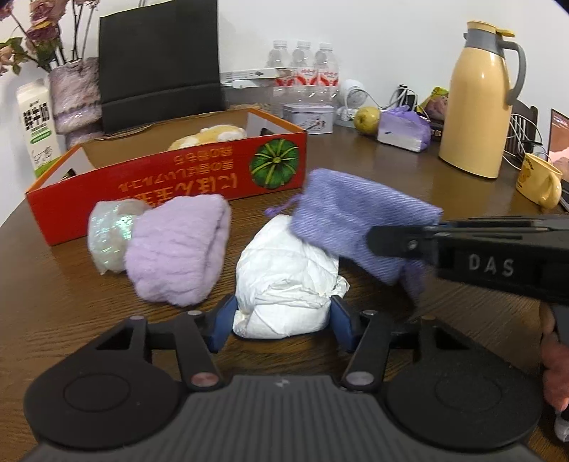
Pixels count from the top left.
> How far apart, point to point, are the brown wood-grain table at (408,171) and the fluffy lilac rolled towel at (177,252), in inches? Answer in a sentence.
The real-world distance between the brown wood-grain table at (408,171) and the fluffy lilac rolled towel at (177,252) is approximately 14.7 in.
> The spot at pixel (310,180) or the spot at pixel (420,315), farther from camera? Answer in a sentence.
In terms of distance to the camera, between the spot at pixel (310,180) and the spot at pixel (420,315) the larger belongs to the spot at pixel (310,180).
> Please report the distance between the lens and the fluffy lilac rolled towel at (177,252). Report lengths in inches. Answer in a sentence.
From the viewpoint of this photo, the fluffy lilac rolled towel at (177,252) is 5.7 in away.
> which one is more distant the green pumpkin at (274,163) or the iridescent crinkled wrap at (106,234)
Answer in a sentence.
Between the iridescent crinkled wrap at (106,234) and the green pumpkin at (274,163), the one that lies farther from the camera is the green pumpkin.
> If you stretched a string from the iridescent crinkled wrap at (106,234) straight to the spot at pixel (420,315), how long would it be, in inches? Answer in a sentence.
Taking depth into account, the iridescent crinkled wrap at (106,234) and the spot at pixel (420,315) are 9.0 in apart.
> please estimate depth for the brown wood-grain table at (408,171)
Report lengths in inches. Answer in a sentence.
The camera sees the brown wood-grain table at (408,171) at a depth of 15.1 in.
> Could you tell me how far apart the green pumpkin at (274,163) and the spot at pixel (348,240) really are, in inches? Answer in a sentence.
The green pumpkin at (274,163) and the spot at pixel (348,240) are 5.7 in apart.
